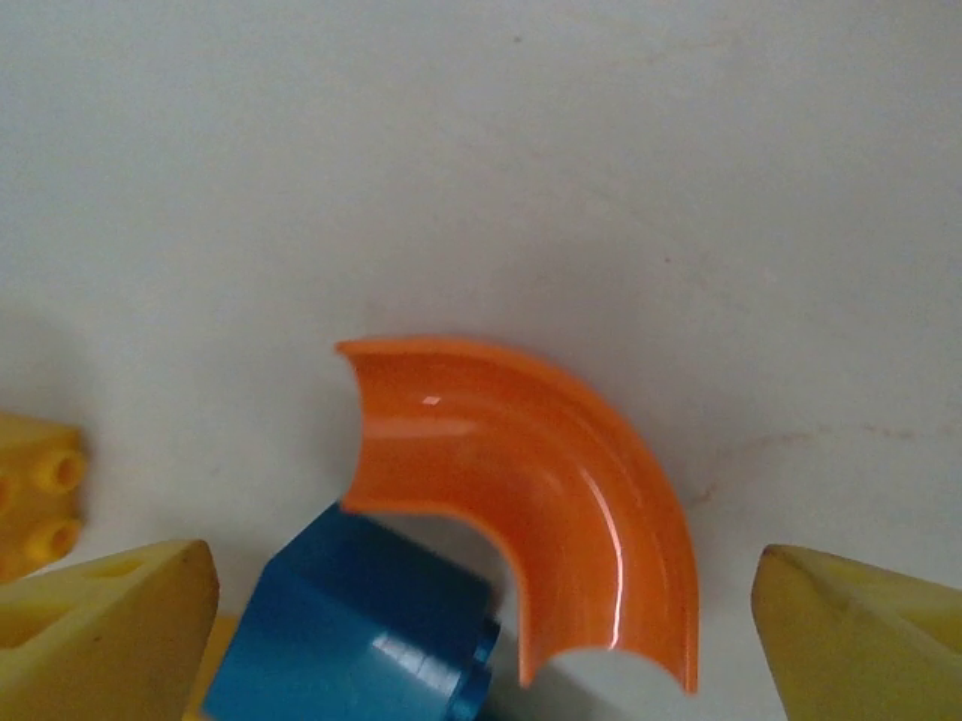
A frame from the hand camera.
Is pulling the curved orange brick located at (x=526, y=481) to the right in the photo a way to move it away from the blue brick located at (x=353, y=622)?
yes

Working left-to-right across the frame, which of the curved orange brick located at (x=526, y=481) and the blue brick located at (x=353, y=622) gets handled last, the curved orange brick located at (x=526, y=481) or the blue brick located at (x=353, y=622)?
the curved orange brick

